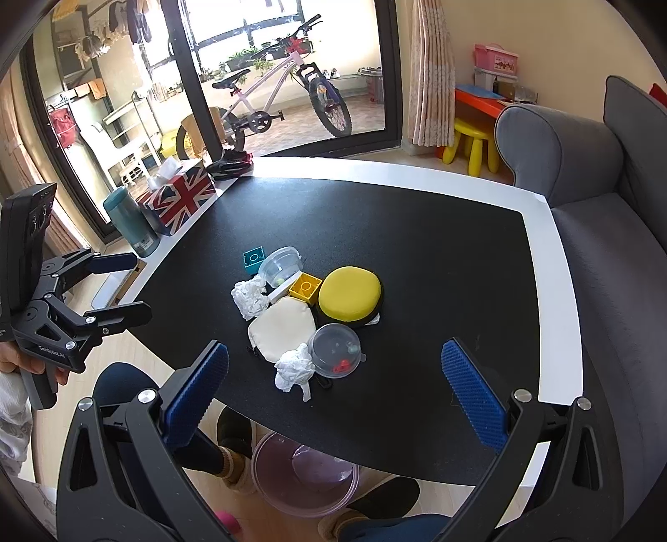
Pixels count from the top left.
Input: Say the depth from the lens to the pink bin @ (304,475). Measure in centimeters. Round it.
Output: 50 cm
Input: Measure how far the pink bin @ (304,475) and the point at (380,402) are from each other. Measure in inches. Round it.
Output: 19 in
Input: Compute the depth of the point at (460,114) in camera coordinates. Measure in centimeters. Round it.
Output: 113 cm
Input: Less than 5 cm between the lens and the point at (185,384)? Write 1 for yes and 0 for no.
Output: 0
